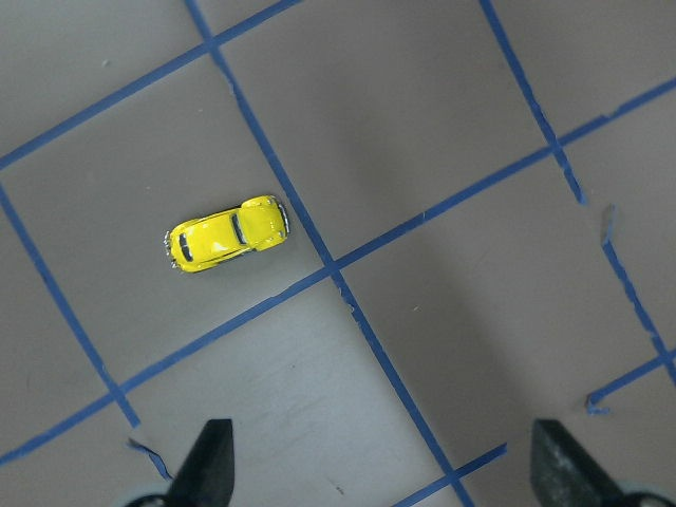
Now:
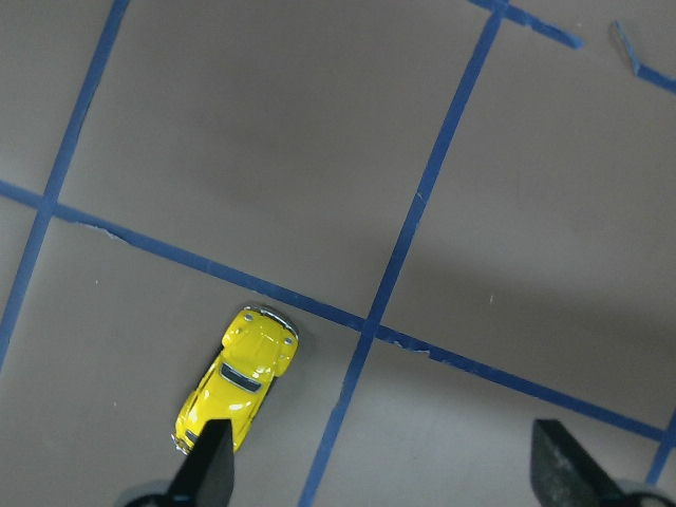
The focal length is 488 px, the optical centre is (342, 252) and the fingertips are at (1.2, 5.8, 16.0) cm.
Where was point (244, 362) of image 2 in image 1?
[248, 224]
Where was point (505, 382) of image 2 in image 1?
[382, 363]
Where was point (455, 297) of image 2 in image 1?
[395, 289]
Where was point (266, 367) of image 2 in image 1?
[257, 237]
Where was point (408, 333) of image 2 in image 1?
[351, 289]
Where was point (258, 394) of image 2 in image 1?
[239, 249]
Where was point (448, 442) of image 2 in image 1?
[323, 373]
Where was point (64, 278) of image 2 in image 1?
[183, 94]
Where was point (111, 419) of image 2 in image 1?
[136, 194]
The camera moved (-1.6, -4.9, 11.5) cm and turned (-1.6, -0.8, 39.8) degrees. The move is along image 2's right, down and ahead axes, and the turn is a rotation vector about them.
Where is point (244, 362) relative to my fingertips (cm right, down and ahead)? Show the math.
Same point in image 1: (248, 224)
Lens distortion: small
Corrected for the turn = (248, 224) rotated by (1.6, 0.8, -39.8) degrees = (254, 276)
Parallax in y = 276 - 362 = -86 px
Pixels from centre = 276 - 252 = 24 px
Depth = (focal length × move down - pixels from centre × move ahead) / parallax = (488 × (-4.9) - 24 × 11.5) / (-86) = (-2391.2 - 276) / (-86) = -2667.2 / (-86) = 31.0 cm
Right of the camera = (x - centre x) × depth / focal length = (244 - 342) × 31.0 / 488 = -6.2 cm
Down from the camera = (y - centre y) × depth / focal length = (362 - 252) × 31.0 / 488 = 7.0 cm
From the fingertips = (right, down, depth) - fingertips = (-6.2, 7.0, 31.0) - (1.2, 5.8, 16.0) = (-7.4, 1.2, 15.0) cm
Is that point where the fingertips would close? no
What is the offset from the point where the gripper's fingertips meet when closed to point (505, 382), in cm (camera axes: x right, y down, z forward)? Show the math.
Same point in image 1: (382, 363)
Lens distortion: small
Corrected for the turn = (382, 363) rotated by (1.6, 0.8, -39.8) degrees = (445, 297)
Parallax in y = 297 - 382 = -85 px
Pixels from centre = 297 - 252 = 45 px
Depth = (focal length × move down - pixels from centre × move ahead) / parallax = (488 × (-4.9) - 45 × 11.5) / (-85) = (-2391.2 - 517.5) / (-85) = -2908.7 / (-85) = 34.2 cm
Right of the camera = (x - centre x) × depth / focal length = (505 - 342) × 34.2 / 488 = 11.4 cm
Down from the camera = (y - centre y) × depth / focal length = (382 - 252) × 34.2 / 488 = 9.1 cm
From the fingertips = (right, down, depth) - fingertips = (11.4, 9.1, 34.2) - (1.2, 5.8, 16.0) = (10.2, 3.3, 18.2) cm
Is that point where the fingertips would close? no
